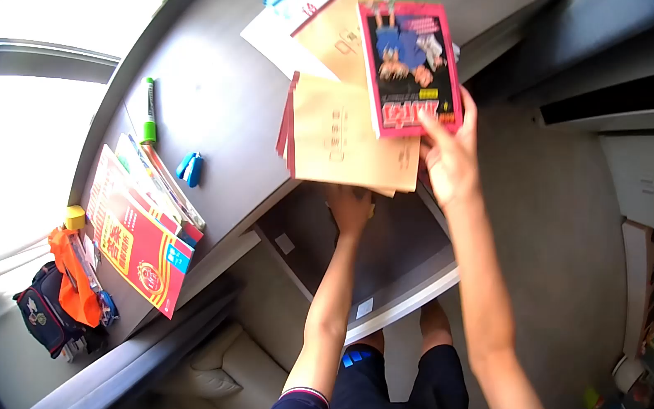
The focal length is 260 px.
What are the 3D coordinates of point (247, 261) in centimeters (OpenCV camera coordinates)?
(-46.9, 33.3, 142.7)

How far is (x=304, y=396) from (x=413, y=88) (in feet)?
1.353

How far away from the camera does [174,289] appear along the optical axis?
0.409 meters

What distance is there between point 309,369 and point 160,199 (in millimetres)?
376

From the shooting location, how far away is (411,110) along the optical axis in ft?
0.980

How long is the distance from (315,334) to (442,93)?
412mm

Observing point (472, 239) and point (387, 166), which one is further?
point (387, 166)

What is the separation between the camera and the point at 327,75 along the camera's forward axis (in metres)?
0.311

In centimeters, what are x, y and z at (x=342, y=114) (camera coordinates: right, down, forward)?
(2.0, -12.0, 32.6)

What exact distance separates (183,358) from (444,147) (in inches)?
54.64

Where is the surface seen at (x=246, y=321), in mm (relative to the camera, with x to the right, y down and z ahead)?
(-505, 725, 1409)

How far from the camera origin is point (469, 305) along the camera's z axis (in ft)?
0.934

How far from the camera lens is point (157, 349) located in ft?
2.375

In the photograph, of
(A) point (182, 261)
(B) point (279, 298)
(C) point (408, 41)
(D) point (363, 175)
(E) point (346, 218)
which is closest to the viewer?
(C) point (408, 41)

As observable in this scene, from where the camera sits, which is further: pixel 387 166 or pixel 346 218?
pixel 346 218

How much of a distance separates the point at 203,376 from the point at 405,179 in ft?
4.406

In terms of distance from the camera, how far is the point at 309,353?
13.54 inches

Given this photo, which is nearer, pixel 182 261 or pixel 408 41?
pixel 408 41

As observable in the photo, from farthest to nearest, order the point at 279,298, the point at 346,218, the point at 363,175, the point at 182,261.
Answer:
1. the point at 279,298
2. the point at 346,218
3. the point at 182,261
4. the point at 363,175

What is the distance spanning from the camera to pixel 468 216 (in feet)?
0.888

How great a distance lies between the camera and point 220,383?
101.1 centimetres

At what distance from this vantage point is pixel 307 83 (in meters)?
0.321

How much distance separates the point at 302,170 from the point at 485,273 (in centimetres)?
29.2
